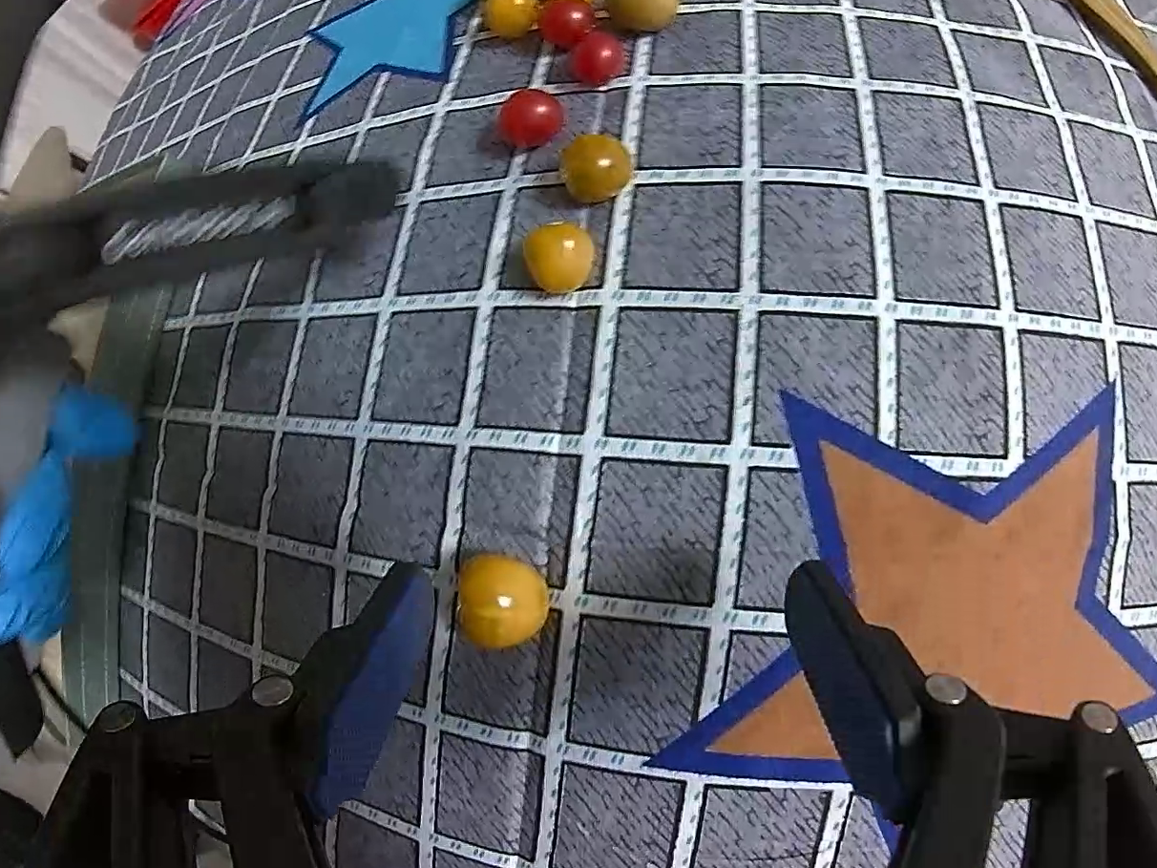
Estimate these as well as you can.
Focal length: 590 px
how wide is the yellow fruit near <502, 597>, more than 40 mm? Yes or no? No.
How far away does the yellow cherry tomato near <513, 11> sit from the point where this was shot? 192 mm.
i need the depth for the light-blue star 227 mm.
